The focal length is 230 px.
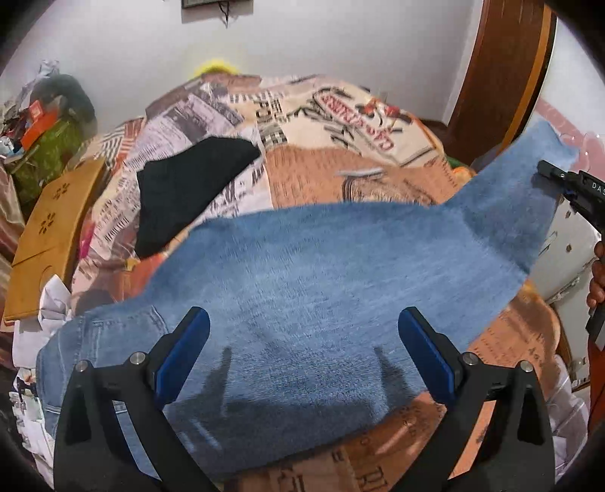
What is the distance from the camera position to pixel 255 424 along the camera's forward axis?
0.109m

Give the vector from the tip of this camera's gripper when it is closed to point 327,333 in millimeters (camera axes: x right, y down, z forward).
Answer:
(17, 28, 25)

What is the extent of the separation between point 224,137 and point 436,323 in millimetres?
477

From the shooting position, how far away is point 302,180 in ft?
0.980

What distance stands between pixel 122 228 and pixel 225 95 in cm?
45.5

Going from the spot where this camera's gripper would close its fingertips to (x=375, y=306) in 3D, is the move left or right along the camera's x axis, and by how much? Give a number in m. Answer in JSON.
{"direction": "right", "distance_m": 0.058}

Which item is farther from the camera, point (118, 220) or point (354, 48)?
point (354, 48)

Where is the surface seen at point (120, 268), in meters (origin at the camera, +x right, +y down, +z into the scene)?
(-0.289, 0.039, 0.280)

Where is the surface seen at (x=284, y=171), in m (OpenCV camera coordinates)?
(-0.027, -0.099, 0.306)

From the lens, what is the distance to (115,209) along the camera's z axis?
0.314 m

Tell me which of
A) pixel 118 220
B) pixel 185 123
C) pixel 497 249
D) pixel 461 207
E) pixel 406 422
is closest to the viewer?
pixel 406 422

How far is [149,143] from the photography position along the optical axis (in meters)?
0.452

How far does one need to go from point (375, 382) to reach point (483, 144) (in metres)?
2.264

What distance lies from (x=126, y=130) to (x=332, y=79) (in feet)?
2.650

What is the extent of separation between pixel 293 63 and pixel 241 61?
339 mm

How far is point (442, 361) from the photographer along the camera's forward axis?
0.064m

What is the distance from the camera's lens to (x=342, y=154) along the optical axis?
369mm

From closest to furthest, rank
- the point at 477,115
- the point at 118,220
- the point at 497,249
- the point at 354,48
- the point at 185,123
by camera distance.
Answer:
the point at 497,249 < the point at 118,220 < the point at 185,123 < the point at 354,48 < the point at 477,115

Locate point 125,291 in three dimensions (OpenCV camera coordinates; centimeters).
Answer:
(-25.6, 6.8, 25.5)

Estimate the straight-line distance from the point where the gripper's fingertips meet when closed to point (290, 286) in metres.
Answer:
0.054

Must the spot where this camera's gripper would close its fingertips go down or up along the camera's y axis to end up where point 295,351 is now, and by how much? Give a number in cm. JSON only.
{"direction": "down", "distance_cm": 3.7}

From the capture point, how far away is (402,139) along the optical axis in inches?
18.20

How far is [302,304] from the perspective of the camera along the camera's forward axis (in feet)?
0.566

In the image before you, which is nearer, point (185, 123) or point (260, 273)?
point (260, 273)

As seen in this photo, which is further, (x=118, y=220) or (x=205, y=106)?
(x=205, y=106)

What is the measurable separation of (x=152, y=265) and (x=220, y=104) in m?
0.467

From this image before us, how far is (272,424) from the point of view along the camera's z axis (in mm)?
109
